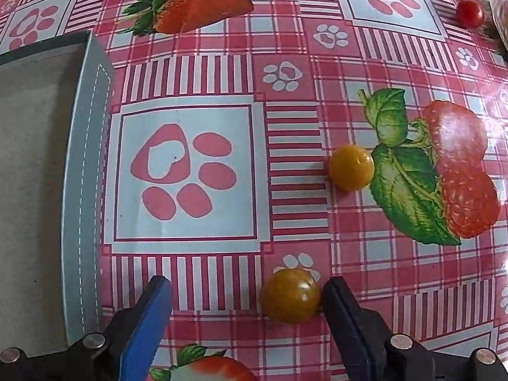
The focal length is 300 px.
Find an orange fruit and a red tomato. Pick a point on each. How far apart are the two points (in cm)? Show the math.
Orange fruit: pixel (351, 167), depth: about 11.6 cm
Red tomato: pixel (469, 11), depth: about 13.4 cm
Gap in the image plane: about 16.0 cm
Depth gap = 13.4 - 11.6 = 1.8 cm
Distance = sqrt(gap in the image plane^2 + depth gap^2) = sqrt(16.0^2 + 1.8^2) = 16.1 cm
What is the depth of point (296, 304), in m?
0.10
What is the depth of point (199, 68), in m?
0.14
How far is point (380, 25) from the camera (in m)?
0.14
